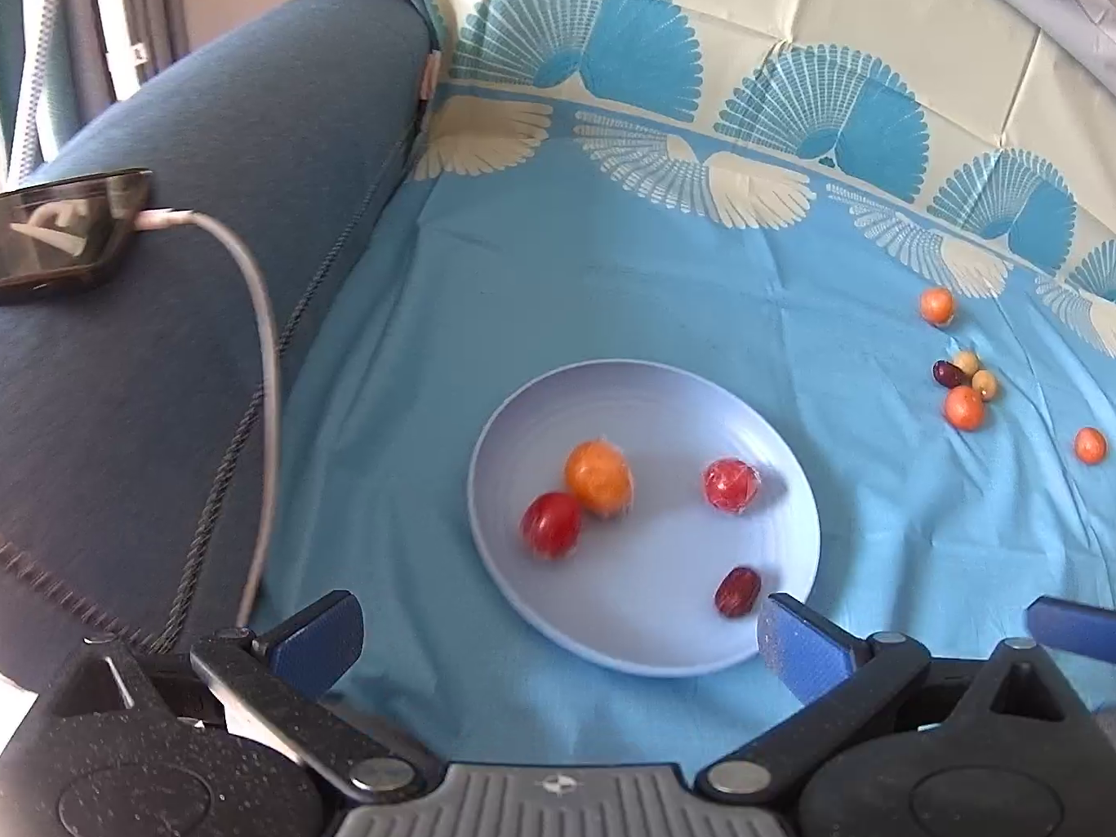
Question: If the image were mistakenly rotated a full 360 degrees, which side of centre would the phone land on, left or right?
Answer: Left.

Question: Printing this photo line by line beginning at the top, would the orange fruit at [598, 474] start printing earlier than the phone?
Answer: No.

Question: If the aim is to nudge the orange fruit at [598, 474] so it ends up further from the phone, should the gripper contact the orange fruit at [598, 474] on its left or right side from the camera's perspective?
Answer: Left.

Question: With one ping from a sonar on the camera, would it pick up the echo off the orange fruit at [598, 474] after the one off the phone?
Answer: Yes.

